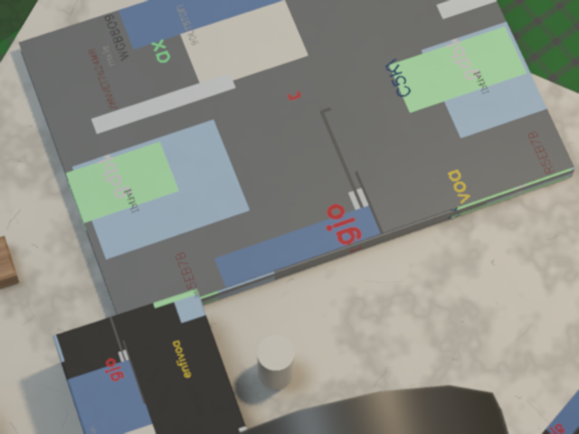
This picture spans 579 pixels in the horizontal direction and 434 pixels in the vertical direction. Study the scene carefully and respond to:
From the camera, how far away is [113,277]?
0.956m

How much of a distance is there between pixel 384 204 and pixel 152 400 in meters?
0.157

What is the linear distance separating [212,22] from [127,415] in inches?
8.72

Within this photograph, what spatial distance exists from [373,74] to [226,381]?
7.39 inches

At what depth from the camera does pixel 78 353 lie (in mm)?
910

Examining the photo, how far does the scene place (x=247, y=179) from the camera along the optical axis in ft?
3.202

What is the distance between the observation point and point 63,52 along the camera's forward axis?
100.1 centimetres

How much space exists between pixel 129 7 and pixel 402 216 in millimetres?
178

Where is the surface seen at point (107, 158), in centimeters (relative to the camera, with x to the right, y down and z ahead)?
(-9.0, -2.9, 97.9)

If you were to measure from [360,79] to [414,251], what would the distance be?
0.093 metres

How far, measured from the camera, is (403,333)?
0.958m

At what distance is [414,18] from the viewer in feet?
3.317

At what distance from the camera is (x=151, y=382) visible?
905mm

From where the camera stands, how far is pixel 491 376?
95.0 centimetres

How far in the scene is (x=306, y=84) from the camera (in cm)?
99.6

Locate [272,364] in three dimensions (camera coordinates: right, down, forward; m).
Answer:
(-0.008, 0.069, 0.919)

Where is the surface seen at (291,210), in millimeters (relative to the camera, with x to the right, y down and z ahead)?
(1, -3, 970)

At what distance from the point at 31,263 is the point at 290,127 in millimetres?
145
